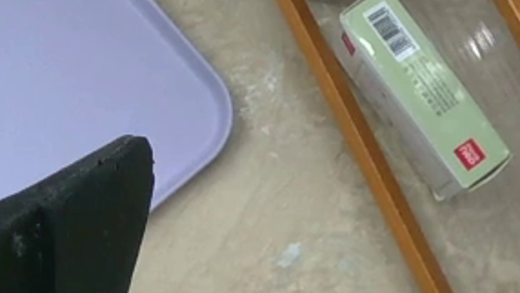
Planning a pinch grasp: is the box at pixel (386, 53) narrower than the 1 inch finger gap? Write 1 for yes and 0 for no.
0
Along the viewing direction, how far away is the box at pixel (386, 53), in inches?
14.6 inches.
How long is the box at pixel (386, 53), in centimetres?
11.4 centimetres.
